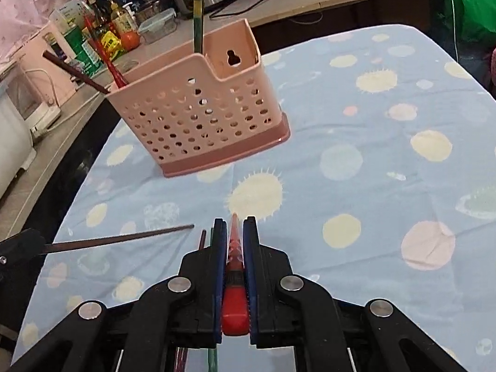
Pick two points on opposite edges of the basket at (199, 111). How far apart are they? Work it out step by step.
Actual span ≈ 15.9 cm
Opposite edges: (173, 48), (220, 164)
Span in pixels = √((220 − 173)² + (164 − 48)²) = 125 px
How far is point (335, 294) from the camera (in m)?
0.199
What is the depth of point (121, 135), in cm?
57.1
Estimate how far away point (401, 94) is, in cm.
32.2
